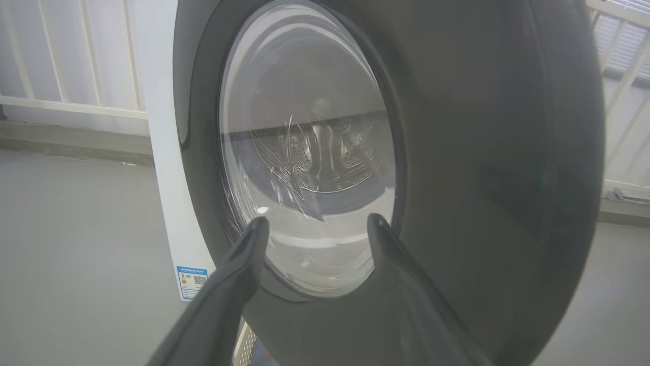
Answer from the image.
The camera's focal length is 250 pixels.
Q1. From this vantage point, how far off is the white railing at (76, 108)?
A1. Around 47.5 in

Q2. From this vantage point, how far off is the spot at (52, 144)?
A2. Around 47.3 in

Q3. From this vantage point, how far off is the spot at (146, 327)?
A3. Around 21.6 in

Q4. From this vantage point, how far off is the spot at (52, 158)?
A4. Around 47.0 in

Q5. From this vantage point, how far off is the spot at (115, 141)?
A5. Around 51.9 in

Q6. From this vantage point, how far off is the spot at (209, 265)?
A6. Around 21.4 in

